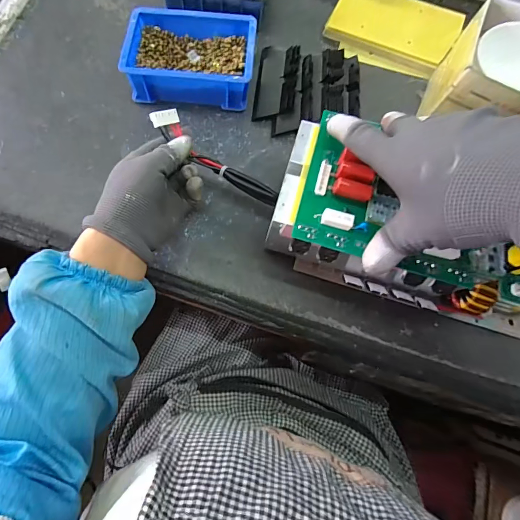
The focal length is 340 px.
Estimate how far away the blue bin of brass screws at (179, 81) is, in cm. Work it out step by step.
Edges: (119, 54), (254, 66)
Physical span ≈ 16.4 cm
Span in the image = √((254 - 119)² + (66 - 54)²) = 136 px
Depth = focal length × physical span / span in the image = 340 × 16.4 / 136 = 41.0 cm
